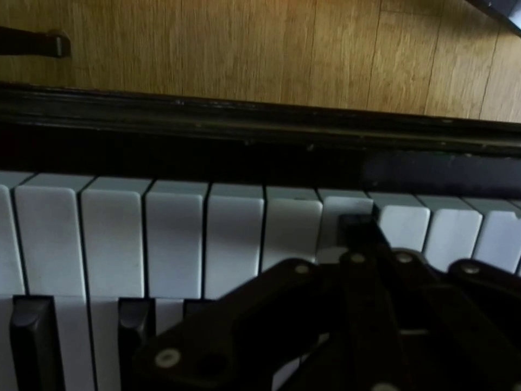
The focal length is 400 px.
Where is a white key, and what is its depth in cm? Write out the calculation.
Pixel: (234, 201)
Edge pixels: (206, 240), (260, 244)
Span in pixels = sqrt((260 - 206)^2 + (244 - 240)^2) = 54 px
Physical span: about 2.2 cm
Distance from the camera = focal length * physical span / span in pixels = 400 * 2.2 / 54 = 16.3 cm
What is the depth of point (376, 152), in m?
0.171
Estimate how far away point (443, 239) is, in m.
0.169
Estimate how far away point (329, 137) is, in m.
0.172
